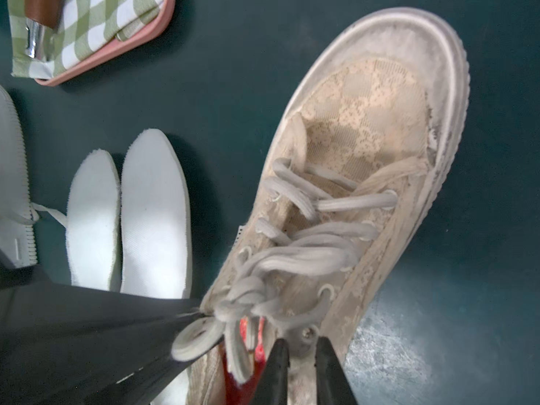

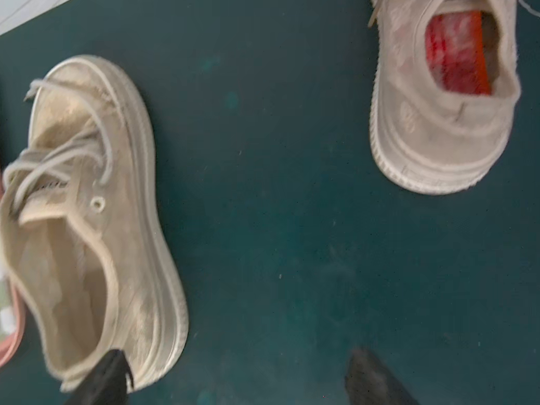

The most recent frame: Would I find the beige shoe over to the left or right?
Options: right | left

left

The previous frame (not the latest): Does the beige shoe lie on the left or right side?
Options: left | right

right

